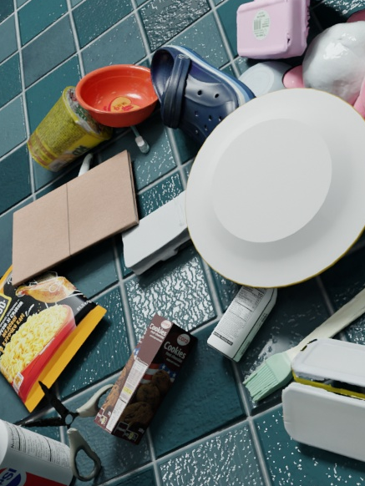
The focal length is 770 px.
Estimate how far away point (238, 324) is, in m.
0.830
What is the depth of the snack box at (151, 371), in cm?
88.2
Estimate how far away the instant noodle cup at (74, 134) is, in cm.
116.4
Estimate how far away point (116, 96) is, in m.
1.105
